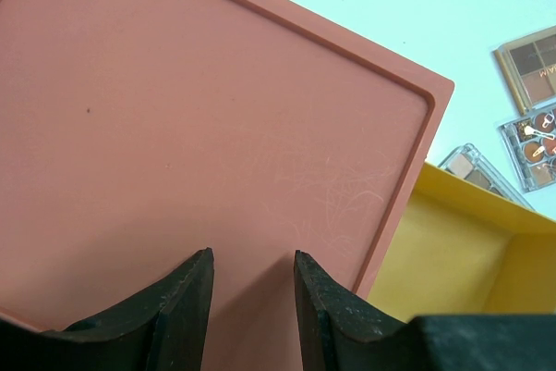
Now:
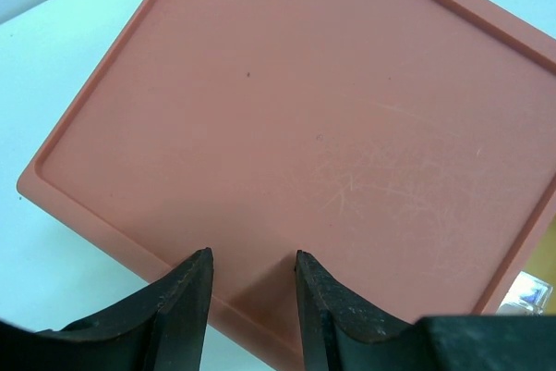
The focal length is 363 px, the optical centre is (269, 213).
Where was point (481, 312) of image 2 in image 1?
moved
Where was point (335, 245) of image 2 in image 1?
hidden
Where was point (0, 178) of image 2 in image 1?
out of view
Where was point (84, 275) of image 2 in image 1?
out of view
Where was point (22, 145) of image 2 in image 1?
out of view
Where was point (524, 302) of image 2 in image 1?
hidden
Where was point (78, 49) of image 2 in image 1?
out of view
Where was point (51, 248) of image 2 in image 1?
out of view
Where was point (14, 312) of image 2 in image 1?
out of view
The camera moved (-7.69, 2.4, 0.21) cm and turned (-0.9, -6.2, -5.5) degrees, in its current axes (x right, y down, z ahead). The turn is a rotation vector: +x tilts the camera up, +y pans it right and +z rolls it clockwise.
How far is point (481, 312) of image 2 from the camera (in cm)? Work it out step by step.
Same point in image 1: it moved, so can't triangulate
Estimated depth ≈ 14.6 cm
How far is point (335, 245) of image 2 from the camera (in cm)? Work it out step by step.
Same point in image 1: hidden, so can't triangulate
Estimated depth ≈ 15.4 cm
